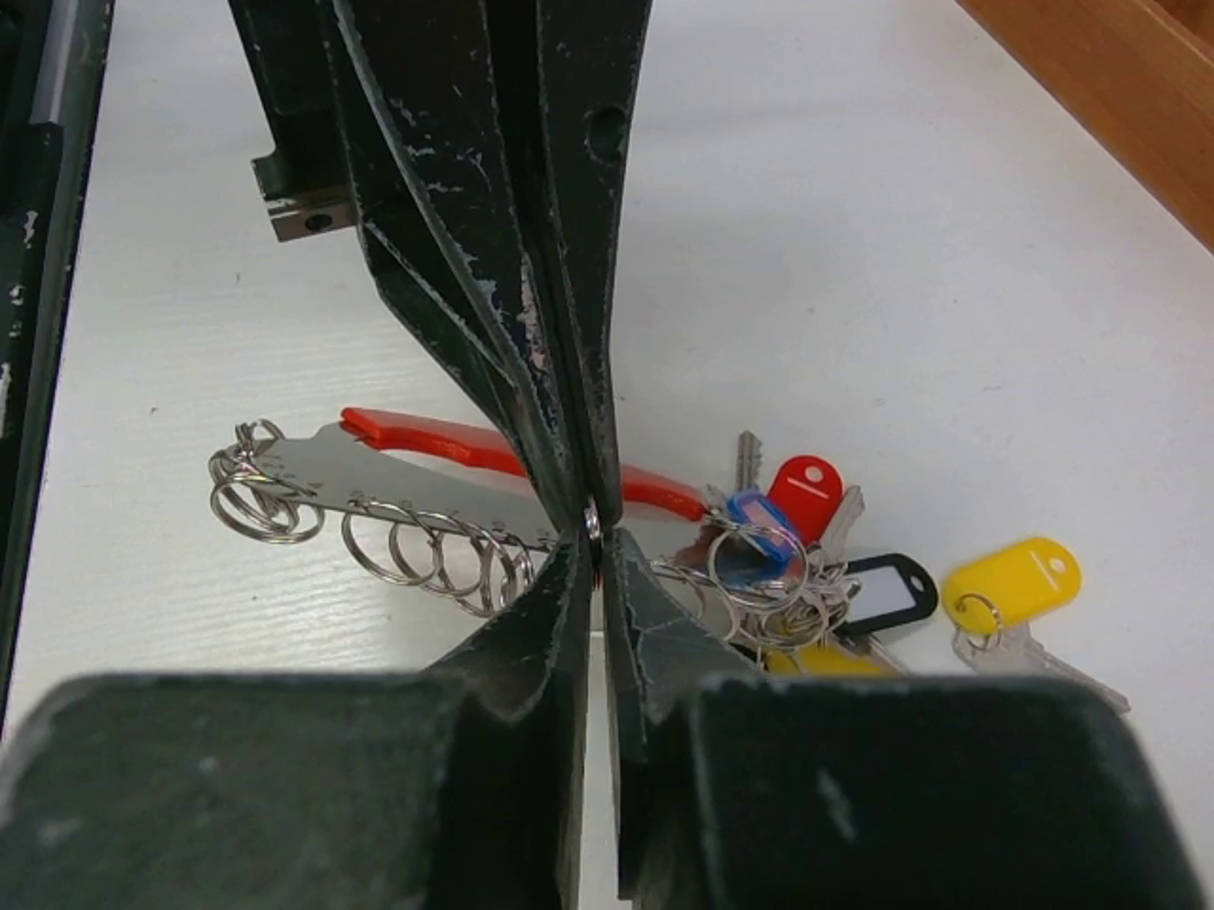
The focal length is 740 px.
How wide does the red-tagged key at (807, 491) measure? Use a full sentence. The span of the red-tagged key at (807, 491) from edge to edge is 2.0 centimetres.
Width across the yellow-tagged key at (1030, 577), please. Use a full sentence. The real-world width of the yellow-tagged key at (1030, 577) is close to 2.3 centimetres.
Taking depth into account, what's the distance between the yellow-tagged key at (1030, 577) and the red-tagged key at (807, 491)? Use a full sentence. The red-tagged key at (807, 491) lies at a distance from the yellow-tagged key at (1030, 577) of about 7.4 centimetres.
